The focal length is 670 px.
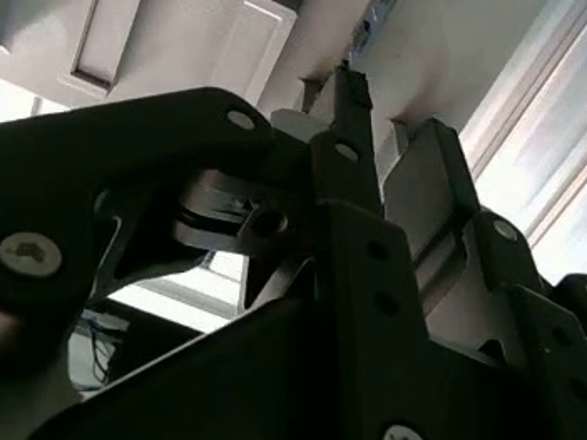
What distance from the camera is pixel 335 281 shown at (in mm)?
86

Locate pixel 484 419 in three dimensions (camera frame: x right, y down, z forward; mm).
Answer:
(24, 25, 83)

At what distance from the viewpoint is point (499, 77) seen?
0.231m

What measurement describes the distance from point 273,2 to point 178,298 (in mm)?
151

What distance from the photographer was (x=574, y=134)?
24.2 cm

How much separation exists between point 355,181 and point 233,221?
0.022 m

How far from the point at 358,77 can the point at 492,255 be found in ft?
0.193

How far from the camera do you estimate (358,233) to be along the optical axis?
0.313 ft

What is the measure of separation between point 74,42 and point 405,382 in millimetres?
184

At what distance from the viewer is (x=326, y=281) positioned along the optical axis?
0.089 meters

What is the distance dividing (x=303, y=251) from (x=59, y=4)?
6.44 inches

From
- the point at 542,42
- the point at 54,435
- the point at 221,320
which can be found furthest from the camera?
the point at 221,320

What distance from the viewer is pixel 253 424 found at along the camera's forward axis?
71mm

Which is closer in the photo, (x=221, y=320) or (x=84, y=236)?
(x=84, y=236)

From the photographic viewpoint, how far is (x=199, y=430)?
68 mm

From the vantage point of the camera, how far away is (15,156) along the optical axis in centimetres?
8.5

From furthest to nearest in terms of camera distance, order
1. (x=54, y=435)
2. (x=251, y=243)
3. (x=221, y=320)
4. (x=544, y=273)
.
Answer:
1. (x=221, y=320)
2. (x=544, y=273)
3. (x=251, y=243)
4. (x=54, y=435)

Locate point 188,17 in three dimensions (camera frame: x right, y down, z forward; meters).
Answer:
(-0.035, -0.068, 0.222)

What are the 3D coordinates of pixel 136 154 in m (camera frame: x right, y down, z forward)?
(-0.022, -0.009, 0.095)

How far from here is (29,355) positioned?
2.89 inches

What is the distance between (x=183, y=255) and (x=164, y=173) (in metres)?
0.020

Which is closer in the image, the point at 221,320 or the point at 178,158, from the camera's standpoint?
the point at 178,158

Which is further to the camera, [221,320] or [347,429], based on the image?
[221,320]
